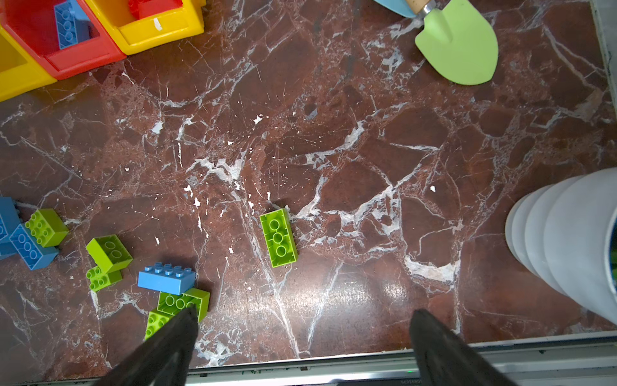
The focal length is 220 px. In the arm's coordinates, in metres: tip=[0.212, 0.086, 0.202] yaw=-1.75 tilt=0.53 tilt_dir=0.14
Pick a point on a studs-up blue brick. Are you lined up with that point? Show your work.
Studs-up blue brick: pixel (161, 278)
Spot straight below the gripper: (325, 240)
Error right in the picture ≈ -0.213 m
Error up in the picture ≈ -0.047 m
Picture right, in the arm's axes = (cos(yaw), sin(yaw)) = (cos(-1.75), sin(-1.75)) = (-0.178, -0.984)
Picture up, in the arm's axes = (-sin(yaw), cos(yaw)) = (0.984, -0.178)
Move = error right × picture right + error up × picture up = -0.213 × (-0.178, -0.984) + (-0.047) × (0.984, -0.178) = (-0.008, 0.218) m
New position = tip + move = (0.212, 0.086) + (-0.008, 0.218) = (0.204, 0.304) m
Distance to move = √((-0.008)² + 0.218²) = 0.218 m
Lined up (within 0.02 m)? 0.218 ≥ 0.02, so no
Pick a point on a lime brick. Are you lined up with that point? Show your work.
Lime brick: pixel (112, 258)
Spot straight below the gripper: (325, 240)
Error right in the picture ≈ -0.298 m
Error up in the picture ≈ -0.027 m
Picture right, in the arm's axes = (cos(yaw), sin(yaw)) = (cos(-1.75), sin(-1.75)) = (-0.178, -0.984)
Picture up, in the arm's axes = (-sin(yaw), cos(yaw)) = (0.984, -0.178)
Move = error right × picture right + error up × picture up = -0.298 × (-0.178, -0.984) + (-0.027) × (0.984, -0.178) = (0.026, 0.298) m
New position = tip + move = (0.212, 0.086) + (0.026, 0.298) = (0.238, 0.384) m
Distance to move = √(0.026² + 0.298²) = 0.299 m
Lined up (within 0.02 m)? 0.299 ≥ 0.02, so no
